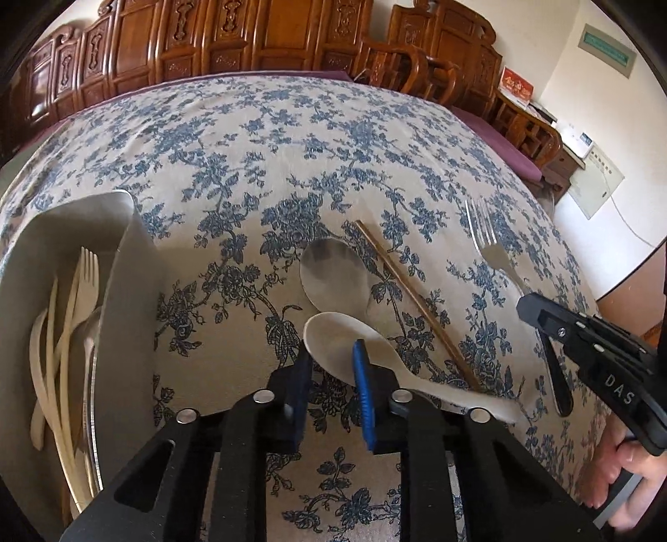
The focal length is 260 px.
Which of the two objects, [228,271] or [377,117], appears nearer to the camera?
[228,271]

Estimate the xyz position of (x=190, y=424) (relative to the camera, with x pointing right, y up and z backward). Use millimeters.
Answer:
(-44, -43, -62)

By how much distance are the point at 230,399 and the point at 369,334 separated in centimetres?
7.9

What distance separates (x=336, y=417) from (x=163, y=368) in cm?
9.7

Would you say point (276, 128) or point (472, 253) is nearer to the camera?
point (472, 253)

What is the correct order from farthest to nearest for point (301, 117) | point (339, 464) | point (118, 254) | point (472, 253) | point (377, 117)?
point (377, 117)
point (301, 117)
point (472, 253)
point (339, 464)
point (118, 254)

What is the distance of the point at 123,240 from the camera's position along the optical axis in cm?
8.5

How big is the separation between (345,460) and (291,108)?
39.3 cm

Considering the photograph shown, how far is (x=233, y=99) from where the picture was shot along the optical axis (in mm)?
297

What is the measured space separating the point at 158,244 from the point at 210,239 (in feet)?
0.135

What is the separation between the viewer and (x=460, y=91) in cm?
51.9

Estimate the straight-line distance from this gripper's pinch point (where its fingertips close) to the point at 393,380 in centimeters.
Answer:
4.6

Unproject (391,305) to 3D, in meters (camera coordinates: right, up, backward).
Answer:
(0.037, -0.014, -0.161)

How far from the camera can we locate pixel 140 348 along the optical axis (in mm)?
97

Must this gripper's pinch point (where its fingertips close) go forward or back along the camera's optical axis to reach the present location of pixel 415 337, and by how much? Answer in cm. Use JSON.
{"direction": "forward", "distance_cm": 2.1}

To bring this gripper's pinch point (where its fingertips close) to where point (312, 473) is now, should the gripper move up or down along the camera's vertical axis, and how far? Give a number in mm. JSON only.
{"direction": "down", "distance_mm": 59}

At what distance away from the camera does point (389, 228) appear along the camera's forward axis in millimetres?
198

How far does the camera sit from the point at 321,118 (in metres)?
0.292

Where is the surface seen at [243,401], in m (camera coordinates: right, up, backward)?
(-0.030, -0.039, -0.075)

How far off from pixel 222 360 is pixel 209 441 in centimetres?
6.4

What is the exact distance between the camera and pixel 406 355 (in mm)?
144

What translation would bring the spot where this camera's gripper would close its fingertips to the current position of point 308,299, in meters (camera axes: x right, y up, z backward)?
(-0.014, 0.025, -0.021)

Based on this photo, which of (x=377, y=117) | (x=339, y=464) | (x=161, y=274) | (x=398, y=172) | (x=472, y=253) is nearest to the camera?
(x=339, y=464)

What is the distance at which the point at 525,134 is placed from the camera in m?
0.834

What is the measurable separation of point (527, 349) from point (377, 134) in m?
0.301

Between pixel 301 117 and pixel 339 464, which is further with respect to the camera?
pixel 301 117

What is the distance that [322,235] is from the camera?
18.0 cm
